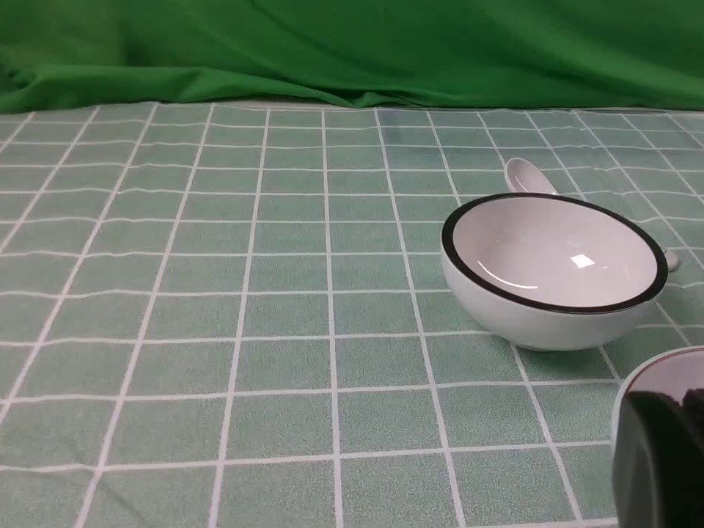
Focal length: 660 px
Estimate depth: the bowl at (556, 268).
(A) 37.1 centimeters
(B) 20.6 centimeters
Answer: A
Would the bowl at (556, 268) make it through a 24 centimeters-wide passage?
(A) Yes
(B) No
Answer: A
